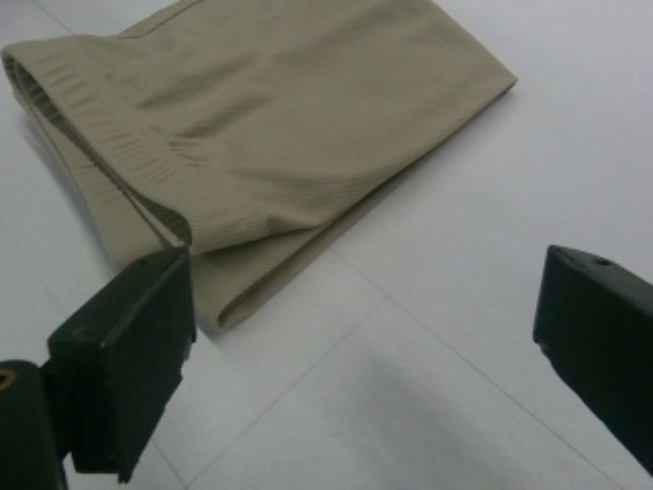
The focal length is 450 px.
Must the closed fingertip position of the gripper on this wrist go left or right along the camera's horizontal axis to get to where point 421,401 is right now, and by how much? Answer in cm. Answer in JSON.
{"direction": "right", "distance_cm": 2.3}

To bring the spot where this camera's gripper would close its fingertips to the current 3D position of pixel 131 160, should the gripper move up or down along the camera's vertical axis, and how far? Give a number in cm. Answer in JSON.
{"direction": "up", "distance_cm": 3.8}

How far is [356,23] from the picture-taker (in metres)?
0.22

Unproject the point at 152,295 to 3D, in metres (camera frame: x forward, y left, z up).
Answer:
(0.076, 0.030, -0.009)

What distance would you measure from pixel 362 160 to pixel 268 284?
6.3 cm

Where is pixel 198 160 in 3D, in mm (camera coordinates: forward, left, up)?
(179, 52, 34)

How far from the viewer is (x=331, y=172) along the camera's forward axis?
0.18 meters

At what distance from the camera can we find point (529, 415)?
0.14 meters

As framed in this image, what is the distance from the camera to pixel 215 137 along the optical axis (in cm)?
19.4

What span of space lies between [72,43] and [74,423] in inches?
7.56

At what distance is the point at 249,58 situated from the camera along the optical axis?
218 millimetres

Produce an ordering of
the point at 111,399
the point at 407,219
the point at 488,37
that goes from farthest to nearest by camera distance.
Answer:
the point at 488,37 → the point at 407,219 → the point at 111,399

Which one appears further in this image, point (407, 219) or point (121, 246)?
point (407, 219)

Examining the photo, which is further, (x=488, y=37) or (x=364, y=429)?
(x=488, y=37)

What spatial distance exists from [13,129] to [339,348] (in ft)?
0.67

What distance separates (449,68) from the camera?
0.677 feet

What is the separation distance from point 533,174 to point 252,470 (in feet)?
0.55

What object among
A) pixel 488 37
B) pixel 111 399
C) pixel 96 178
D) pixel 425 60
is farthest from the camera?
pixel 488 37

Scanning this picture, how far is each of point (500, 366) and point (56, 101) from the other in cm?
19.6

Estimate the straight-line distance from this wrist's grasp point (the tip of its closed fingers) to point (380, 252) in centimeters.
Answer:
6.8

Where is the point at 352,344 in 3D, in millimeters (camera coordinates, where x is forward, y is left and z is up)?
(159, -9, -35)

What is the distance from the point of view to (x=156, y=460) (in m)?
0.14

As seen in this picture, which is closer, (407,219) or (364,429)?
(364,429)

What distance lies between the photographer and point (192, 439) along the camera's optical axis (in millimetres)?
143

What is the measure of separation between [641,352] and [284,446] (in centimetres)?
10.6

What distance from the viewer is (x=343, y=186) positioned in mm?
173

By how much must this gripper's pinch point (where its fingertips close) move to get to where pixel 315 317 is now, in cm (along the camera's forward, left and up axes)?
(5.3, 1.2, -2.0)
